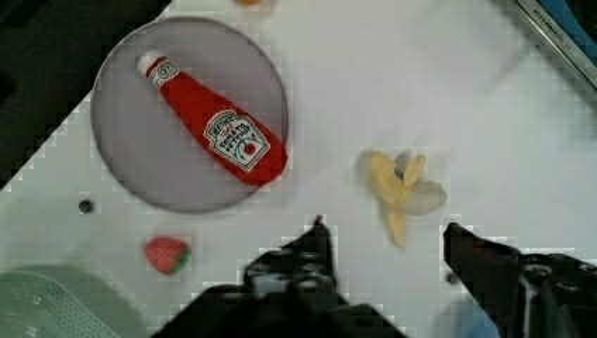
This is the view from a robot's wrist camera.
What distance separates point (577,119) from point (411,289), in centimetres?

32.3 cm

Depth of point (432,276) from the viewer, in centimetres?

57.9 cm

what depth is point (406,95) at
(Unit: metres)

0.588 m

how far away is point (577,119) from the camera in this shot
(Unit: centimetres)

59.1 cm

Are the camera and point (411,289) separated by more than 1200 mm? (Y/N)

N

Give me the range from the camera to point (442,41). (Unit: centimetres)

59.3 cm

